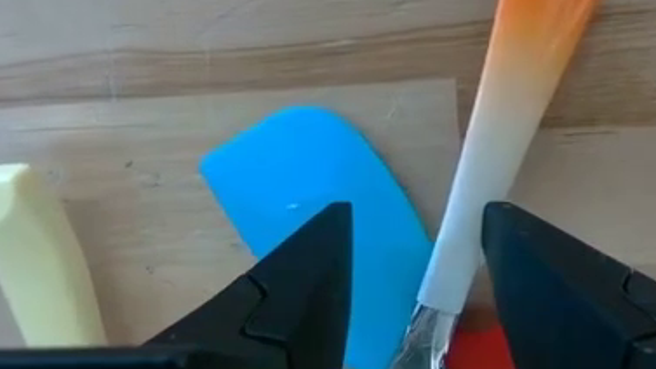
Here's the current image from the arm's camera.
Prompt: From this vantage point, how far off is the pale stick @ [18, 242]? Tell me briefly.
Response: Looks like 147 millimeters.

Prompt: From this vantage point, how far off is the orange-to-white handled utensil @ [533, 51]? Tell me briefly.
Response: Looks like 101 millimeters.

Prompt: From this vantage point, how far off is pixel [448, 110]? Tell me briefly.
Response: Looks like 114 millimeters.

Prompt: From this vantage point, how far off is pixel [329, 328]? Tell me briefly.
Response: Looks like 81 millimeters.

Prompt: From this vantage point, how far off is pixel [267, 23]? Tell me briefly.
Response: Looks like 117 millimeters.

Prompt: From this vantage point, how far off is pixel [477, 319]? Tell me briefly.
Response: Looks like 130 millimeters.

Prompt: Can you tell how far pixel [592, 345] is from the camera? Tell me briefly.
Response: 69 millimeters, roughly.

